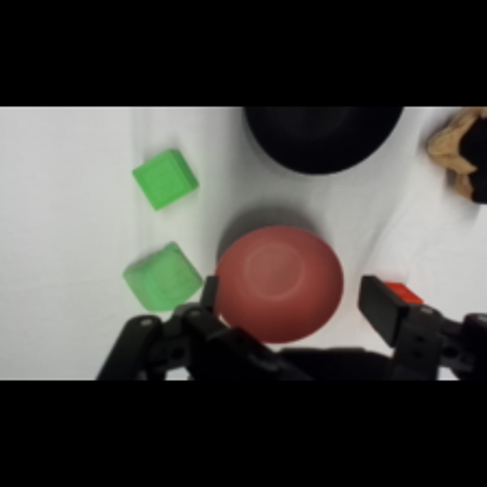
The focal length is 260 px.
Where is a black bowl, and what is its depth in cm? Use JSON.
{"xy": [301, 140], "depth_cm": 34.8}
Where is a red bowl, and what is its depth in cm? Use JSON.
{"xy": [279, 285], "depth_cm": 41.1}
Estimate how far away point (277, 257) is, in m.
0.397
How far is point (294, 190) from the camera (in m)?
0.369
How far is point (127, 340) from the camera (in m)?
0.092
